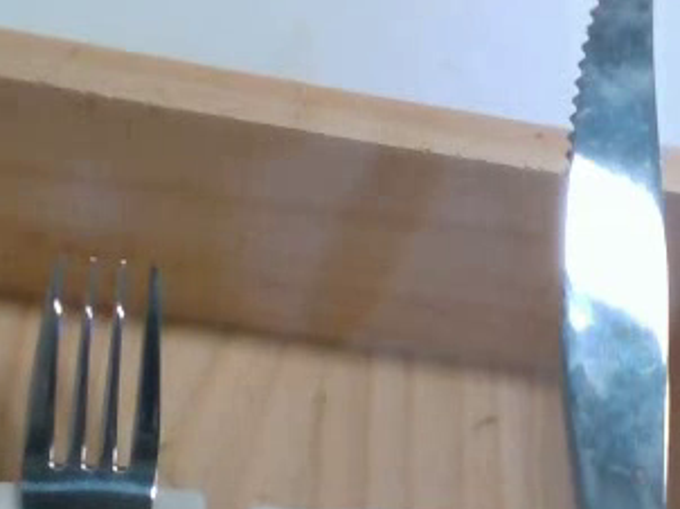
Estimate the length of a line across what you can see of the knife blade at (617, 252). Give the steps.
Actual size ≈ 1.4 cm
Opposite edges: (561, 252), (665, 252)
Size in pixels = 665 − 561 = 104 px
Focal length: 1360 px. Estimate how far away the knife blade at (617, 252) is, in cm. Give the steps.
Depth = focal length × actual size ÷ size in pixels = 1360 × 1.4 ÷ 104 = 18.3 cm
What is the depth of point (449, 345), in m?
0.400
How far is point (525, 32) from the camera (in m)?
0.518
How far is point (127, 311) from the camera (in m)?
0.372
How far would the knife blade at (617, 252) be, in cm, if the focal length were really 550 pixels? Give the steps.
Depth = focal length × actual size ÷ size in pixels = 550 × 1.4 ÷ 104 = 7.4 cm
